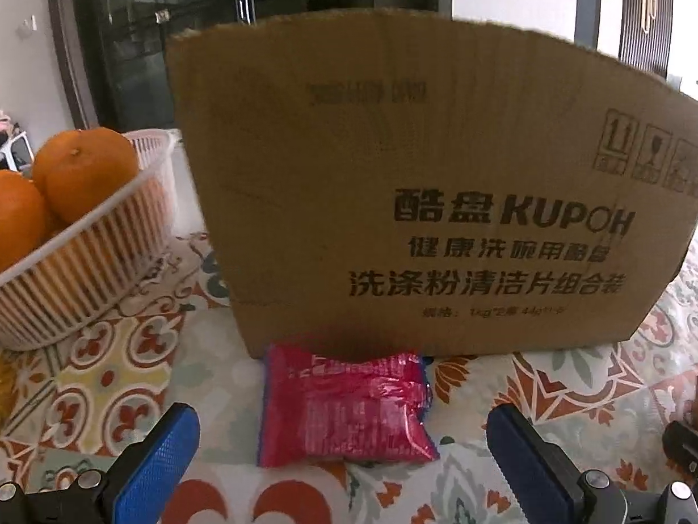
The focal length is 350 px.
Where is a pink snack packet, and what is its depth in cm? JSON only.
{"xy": [347, 410], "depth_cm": 13.4}
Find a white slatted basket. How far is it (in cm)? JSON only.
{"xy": [63, 284], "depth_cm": 16.9}
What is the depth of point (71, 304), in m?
0.181
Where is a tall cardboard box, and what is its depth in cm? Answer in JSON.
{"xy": [431, 195], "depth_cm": 10.4}
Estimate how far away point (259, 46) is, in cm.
7.1
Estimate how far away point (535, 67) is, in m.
0.070
